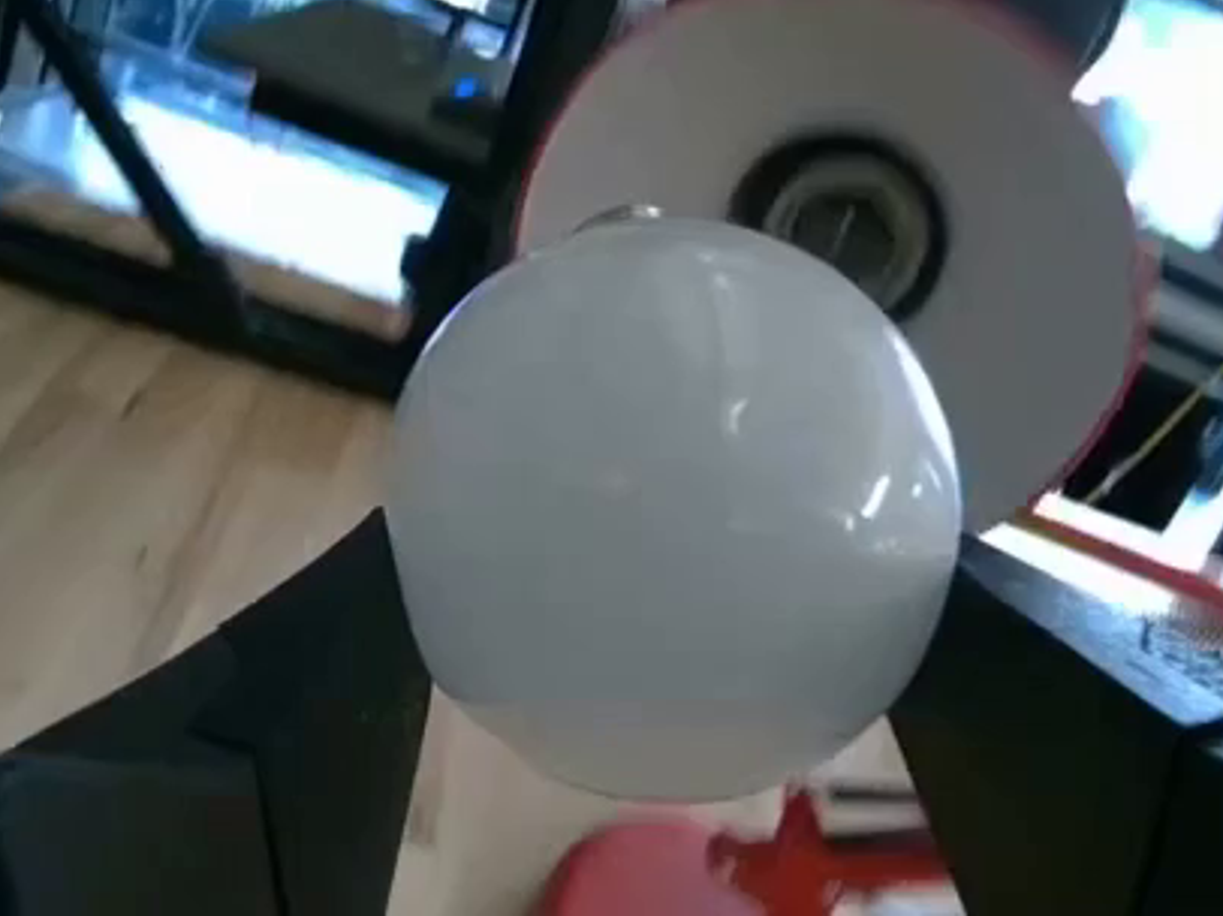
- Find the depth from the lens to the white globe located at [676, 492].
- Depth: 7.9 centimetres.
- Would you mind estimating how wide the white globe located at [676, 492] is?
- Around 5.1 centimetres across.
